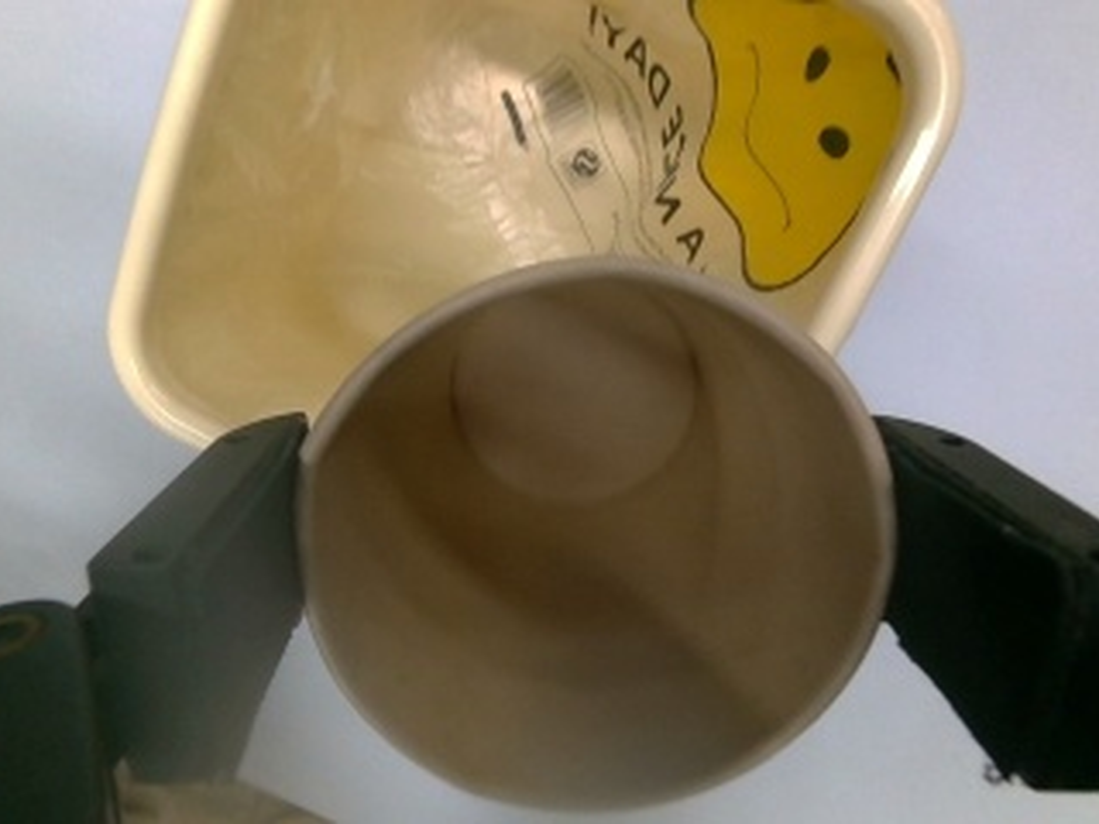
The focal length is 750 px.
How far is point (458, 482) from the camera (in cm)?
14.7
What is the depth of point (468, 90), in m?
0.286
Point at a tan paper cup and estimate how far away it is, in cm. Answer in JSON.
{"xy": [592, 506], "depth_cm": 16.4}
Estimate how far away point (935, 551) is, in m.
0.078
